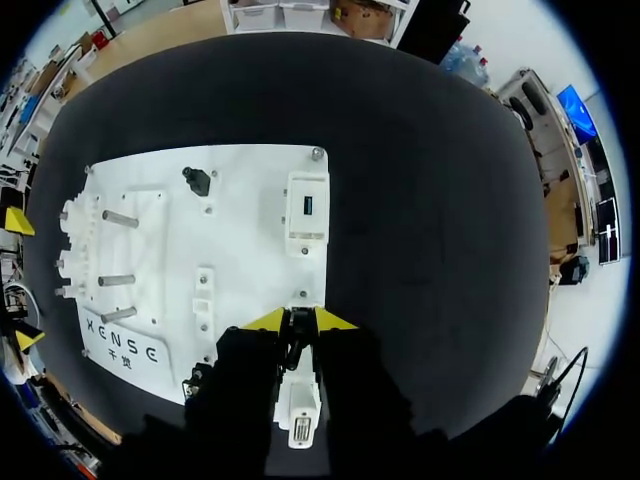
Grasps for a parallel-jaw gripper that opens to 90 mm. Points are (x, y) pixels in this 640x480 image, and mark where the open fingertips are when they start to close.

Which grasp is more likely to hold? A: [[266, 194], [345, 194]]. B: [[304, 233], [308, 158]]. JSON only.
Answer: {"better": "A", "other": "finger_hits_object"}

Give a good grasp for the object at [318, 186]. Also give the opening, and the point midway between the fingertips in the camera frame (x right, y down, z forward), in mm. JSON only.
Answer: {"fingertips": [[271, 210], [340, 212]], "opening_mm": 51, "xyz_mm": [-2, -17, 157]}

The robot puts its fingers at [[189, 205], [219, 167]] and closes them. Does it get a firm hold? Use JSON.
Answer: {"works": true}

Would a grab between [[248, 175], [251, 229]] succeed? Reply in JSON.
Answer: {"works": false, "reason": "misses"}

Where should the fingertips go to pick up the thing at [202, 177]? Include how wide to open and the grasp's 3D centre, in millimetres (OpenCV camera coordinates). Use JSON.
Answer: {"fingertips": [[187, 188], [223, 186]], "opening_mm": 31, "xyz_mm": [-77, -35, 142]}

